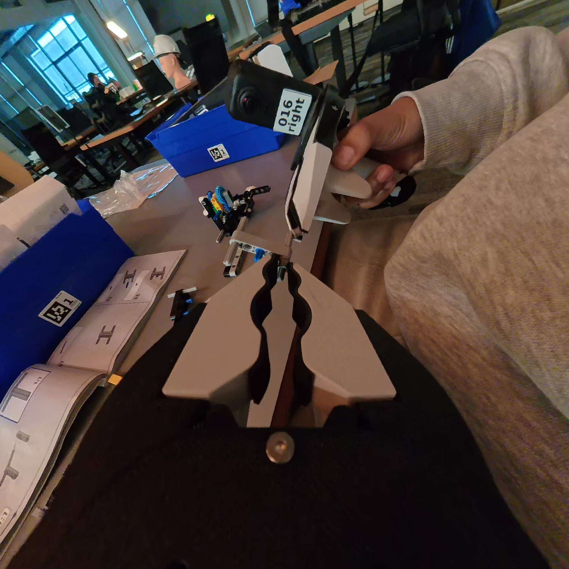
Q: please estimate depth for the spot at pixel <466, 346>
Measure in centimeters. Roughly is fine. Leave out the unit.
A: 10
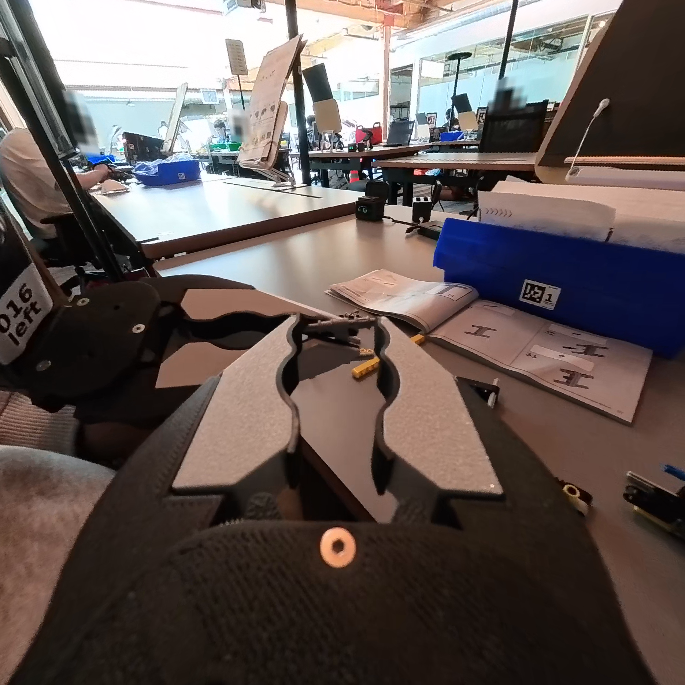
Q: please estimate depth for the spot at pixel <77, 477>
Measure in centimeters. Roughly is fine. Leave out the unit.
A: 16
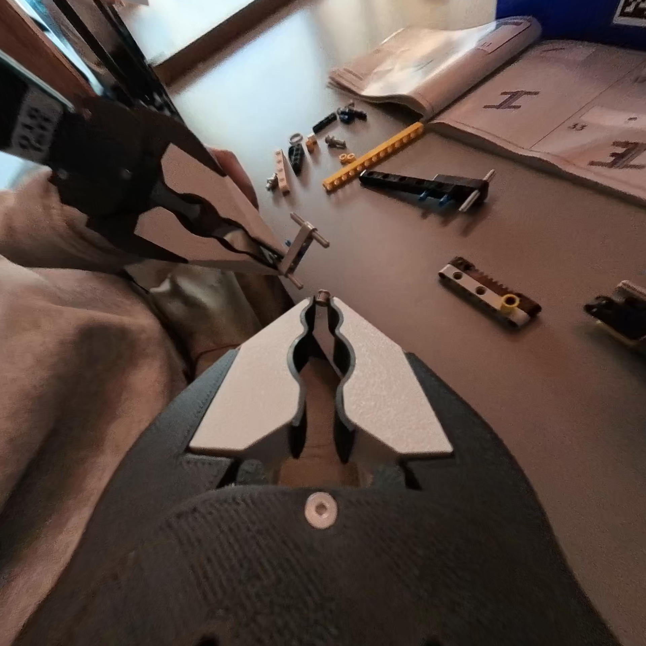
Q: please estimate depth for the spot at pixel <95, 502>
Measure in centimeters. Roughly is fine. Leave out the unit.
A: 12
